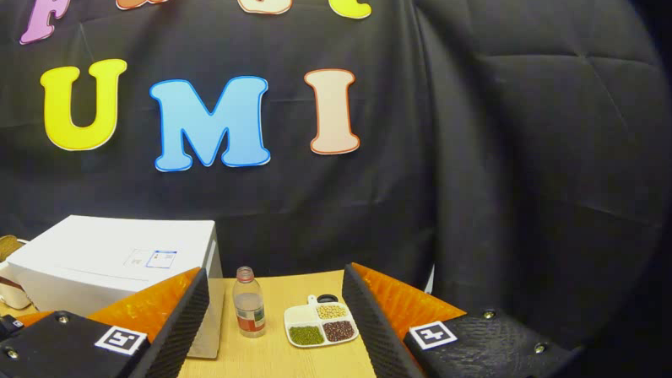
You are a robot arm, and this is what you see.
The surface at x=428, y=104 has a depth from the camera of 88 centimeters.
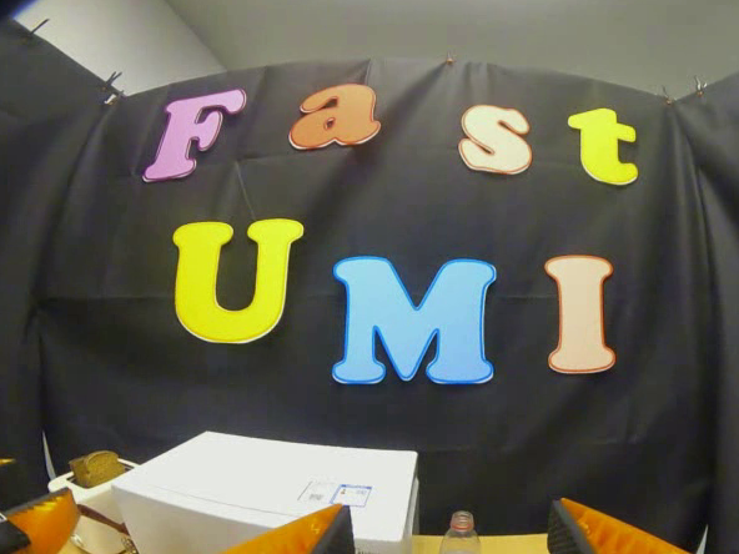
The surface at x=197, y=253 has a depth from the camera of 92 centimeters.
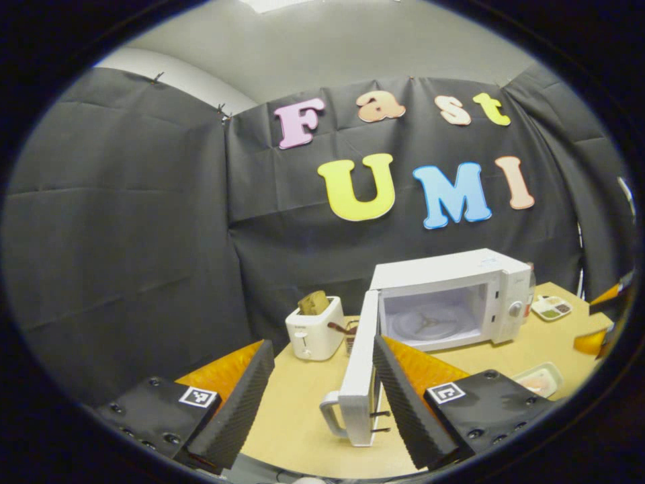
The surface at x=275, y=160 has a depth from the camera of 102 centimeters.
